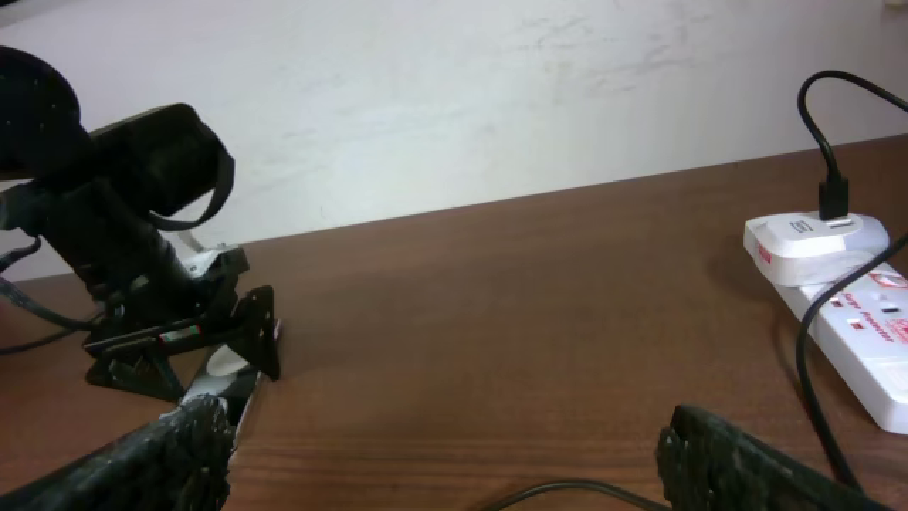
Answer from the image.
Question: How far ahead of your fingertips is the white plug block seen at (859, 328), counting only the way the gripper faces? Give it in m. Roughly is fine.
Answer: Around 0.16 meters

Question: what's the side-to-side gap from the fingers to the white plug block seen at (859, 328)
Give it in m. Roughly is fine.
Answer: Right: 0.24 meters

